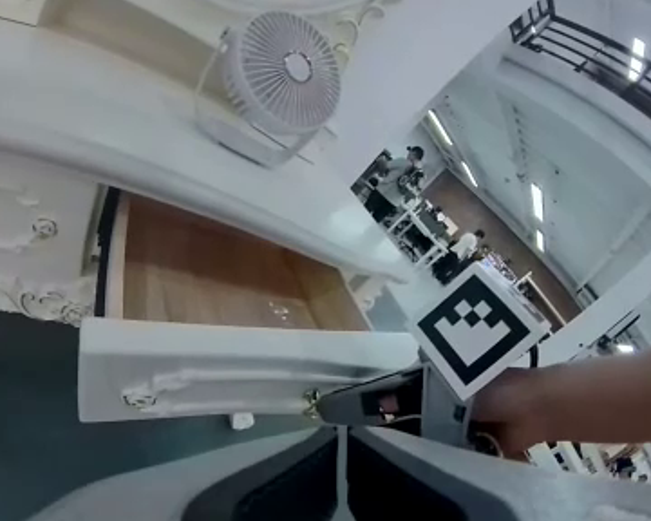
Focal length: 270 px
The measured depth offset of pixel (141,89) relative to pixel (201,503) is 245 mm.
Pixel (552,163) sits 2852 mm from the camera.
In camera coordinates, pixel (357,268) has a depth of 385 mm.
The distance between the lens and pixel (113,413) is 153 mm.
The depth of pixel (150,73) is 358 mm.
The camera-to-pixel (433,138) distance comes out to 4307 mm.
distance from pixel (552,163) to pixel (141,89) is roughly 4215 mm
